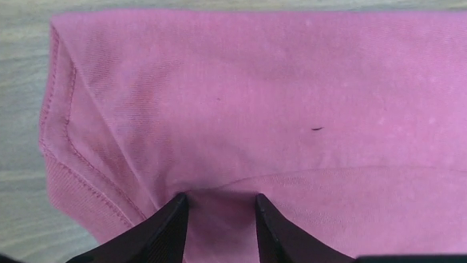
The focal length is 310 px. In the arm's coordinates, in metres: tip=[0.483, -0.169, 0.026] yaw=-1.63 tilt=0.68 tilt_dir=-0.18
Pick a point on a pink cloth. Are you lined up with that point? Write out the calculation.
Pink cloth: at (203, 104)
Where the gripper would land if lowered vertically: (219, 199)
Offset right in the picture ≈ -0.007 m
Offset up in the picture ≈ 0.045 m
Picture right, in the arm's axes = (cos(yaw), sin(yaw)) = (cos(-1.63), sin(-1.63)) = (-0.059, -0.998)
Picture up, in the arm's axes = (-sin(yaw), cos(yaw)) = (0.998, -0.059)
Move = offset right × picture right + offset up × picture up = -0.007 × (-0.059, -0.998) + 0.045 × (0.998, -0.059) = (0.045, 0.004) m
New position = tip + move = (0.483, -0.169) + (0.045, 0.004) = (0.528, -0.165) m
Distance to move = √(0.045² + 0.004²) = 0.045 m
Lined up (within 0.02 m)? 0.045 ≥ 0.02, so no
